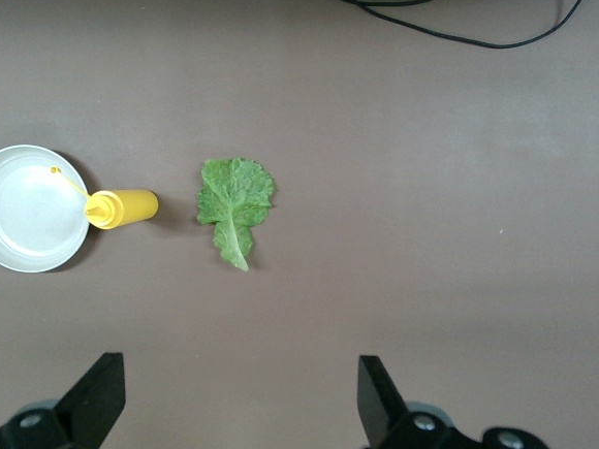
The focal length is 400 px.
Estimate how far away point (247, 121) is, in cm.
60.7
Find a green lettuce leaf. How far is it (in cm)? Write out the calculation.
Pixel: (234, 194)
Edges: (215, 245), (247, 160)
Apparent size = √((247 − 215)² + (245 − 160)²) = 91 px
Actual size ≈ 13.8 cm
Distance = focal length × actual size / apparent size = 400 × 13.8 / 91 = 60.7 cm
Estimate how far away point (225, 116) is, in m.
0.608
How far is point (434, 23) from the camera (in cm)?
58.0
